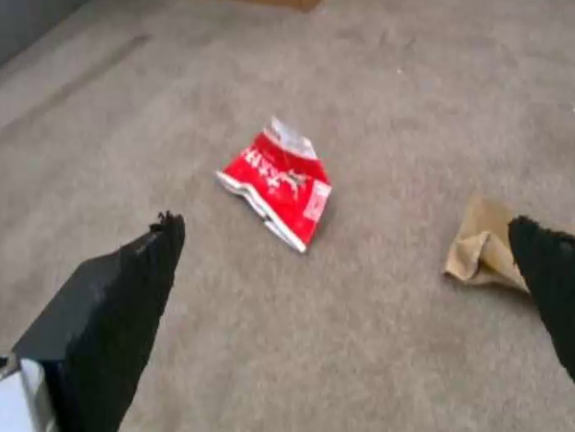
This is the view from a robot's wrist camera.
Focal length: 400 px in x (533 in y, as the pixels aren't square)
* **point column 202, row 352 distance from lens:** 38.7 centimetres.
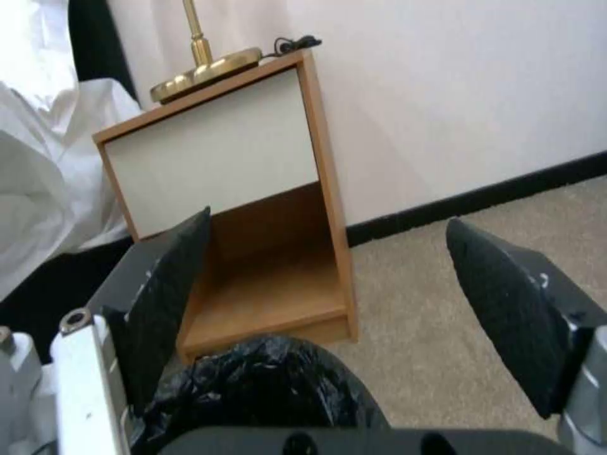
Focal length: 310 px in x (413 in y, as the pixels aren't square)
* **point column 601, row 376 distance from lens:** 7.2 centimetres.
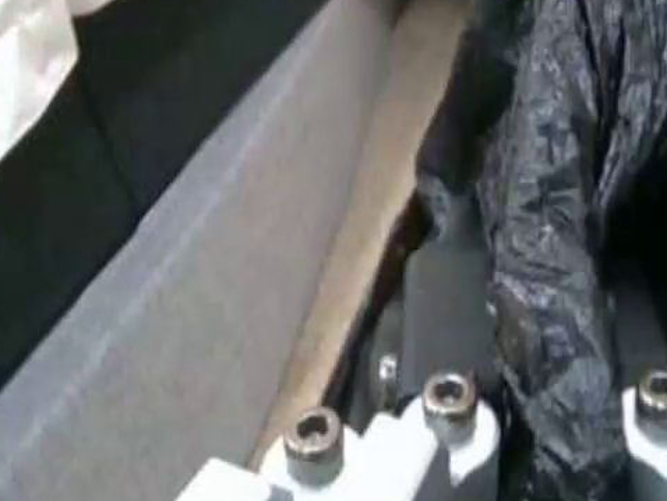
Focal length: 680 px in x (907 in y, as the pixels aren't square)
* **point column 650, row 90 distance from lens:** 10.6 centimetres.
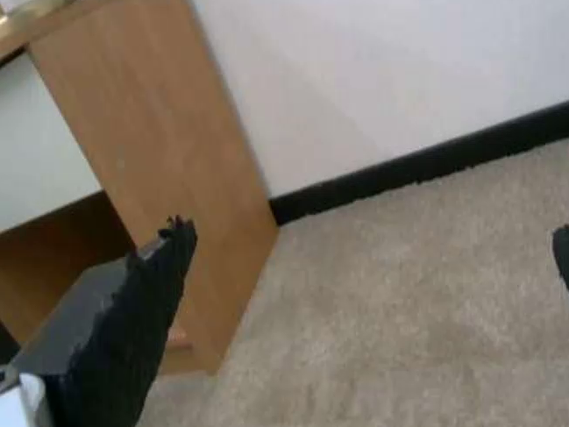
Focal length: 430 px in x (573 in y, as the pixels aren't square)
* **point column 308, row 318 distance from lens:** 68.4 centimetres.
